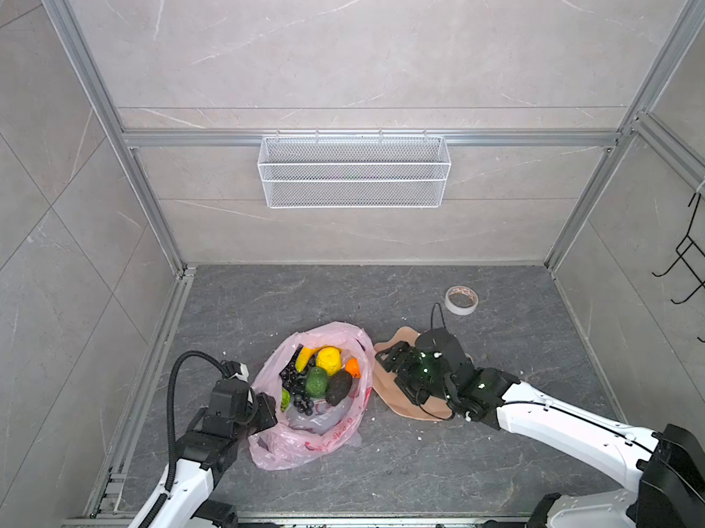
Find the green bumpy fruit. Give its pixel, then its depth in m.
(317, 381), 0.913 m
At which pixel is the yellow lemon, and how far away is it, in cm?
(330, 358), 95.5 cm
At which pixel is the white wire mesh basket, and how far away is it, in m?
(406, 178), 0.893 m
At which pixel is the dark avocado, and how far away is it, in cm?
(339, 383), 92.2 cm
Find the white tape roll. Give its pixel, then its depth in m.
(453, 308), 1.109 m
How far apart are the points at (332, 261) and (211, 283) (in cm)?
37.6
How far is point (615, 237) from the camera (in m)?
0.989
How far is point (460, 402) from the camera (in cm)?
60.0
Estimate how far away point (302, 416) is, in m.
0.911
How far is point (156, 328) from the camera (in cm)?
114.5
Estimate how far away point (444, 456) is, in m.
0.863
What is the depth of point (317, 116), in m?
0.906
